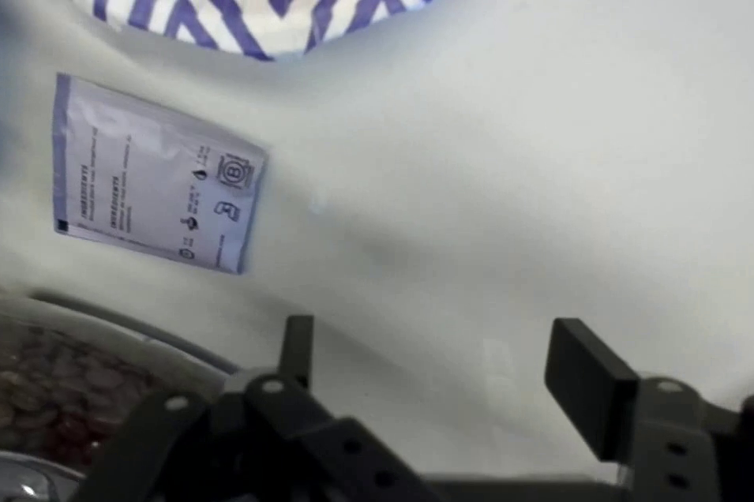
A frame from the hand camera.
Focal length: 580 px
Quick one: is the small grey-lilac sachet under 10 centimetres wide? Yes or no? Yes
